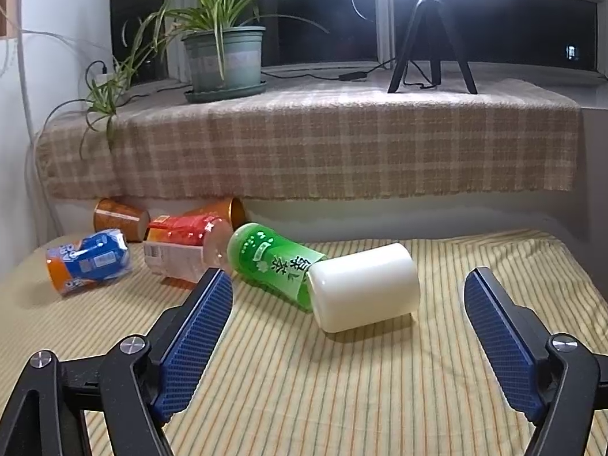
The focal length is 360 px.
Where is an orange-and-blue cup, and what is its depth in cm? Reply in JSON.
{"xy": [88, 261], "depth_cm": 35.8}
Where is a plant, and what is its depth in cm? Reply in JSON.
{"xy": [223, 48], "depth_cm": 51.7}
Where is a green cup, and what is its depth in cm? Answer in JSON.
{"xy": [269, 264], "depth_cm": 36.3}
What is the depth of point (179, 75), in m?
1.115
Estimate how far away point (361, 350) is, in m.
0.301
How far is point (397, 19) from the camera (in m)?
1.095
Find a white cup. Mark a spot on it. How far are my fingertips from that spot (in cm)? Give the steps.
Where the fingertips would meet: pixel (351, 274), depth ≈ 12.9 cm
White cup: pixel (365, 287), depth ≈ 30.5 cm
Ahead = object depth − fingertip depth = 30.5 − 12.9 = 17.6 cm
Right of the fingertips ≈ 1.3 cm
Down from the fingertips ≈ 6.1 cm
Total distance = √(ahead² + right² + down²) = √(17.6² + 1.3² + 6.1²) = 18.7 cm
